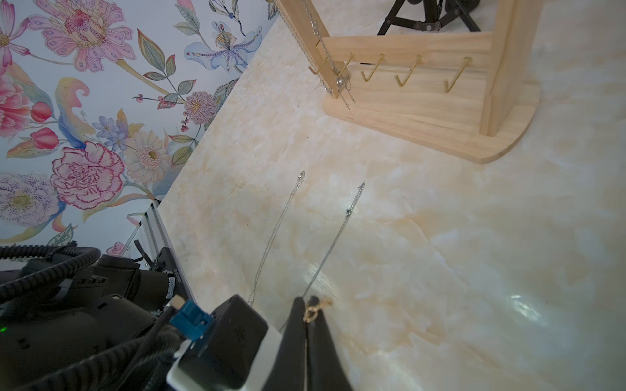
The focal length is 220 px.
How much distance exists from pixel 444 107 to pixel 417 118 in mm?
28

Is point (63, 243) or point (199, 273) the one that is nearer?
point (199, 273)

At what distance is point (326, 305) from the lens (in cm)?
24.8

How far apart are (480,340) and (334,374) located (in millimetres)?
183

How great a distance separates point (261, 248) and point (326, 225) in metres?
0.114

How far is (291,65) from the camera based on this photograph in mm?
491

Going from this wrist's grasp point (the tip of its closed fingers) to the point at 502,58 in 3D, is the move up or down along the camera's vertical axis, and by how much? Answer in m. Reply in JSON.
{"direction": "up", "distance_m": 0.131}

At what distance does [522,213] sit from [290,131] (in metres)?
0.326

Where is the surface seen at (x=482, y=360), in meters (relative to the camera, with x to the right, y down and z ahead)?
(0.135, 0.123, 0.166)

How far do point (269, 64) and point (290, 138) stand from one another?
267 mm

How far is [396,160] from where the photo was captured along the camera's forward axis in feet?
0.872

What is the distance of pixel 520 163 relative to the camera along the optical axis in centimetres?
19.8

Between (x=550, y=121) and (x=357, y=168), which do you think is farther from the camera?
(x=357, y=168)

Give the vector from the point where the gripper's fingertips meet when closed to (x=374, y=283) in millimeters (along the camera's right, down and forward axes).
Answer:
(71, 43, 134)

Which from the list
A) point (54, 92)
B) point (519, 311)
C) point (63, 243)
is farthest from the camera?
point (63, 243)

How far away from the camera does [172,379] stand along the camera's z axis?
0.340 ft

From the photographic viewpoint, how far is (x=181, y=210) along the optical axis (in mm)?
524

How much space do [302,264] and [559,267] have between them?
0.760 feet

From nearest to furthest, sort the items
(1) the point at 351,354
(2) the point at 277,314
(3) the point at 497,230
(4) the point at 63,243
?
1. (3) the point at 497,230
2. (1) the point at 351,354
3. (2) the point at 277,314
4. (4) the point at 63,243

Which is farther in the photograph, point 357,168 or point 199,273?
point 199,273

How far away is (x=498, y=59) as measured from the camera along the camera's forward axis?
0.479 ft

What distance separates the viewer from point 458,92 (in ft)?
0.792

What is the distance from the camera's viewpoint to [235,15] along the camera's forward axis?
617mm

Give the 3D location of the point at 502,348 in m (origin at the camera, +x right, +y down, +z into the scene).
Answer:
(0.147, 0.112, 0.163)

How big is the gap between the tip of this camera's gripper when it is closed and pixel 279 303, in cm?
21.0

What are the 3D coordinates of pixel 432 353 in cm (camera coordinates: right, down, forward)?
(10.7, 13.0, 18.4)

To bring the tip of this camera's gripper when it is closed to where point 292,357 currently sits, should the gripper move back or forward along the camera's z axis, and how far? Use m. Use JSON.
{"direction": "back", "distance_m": 0.031}
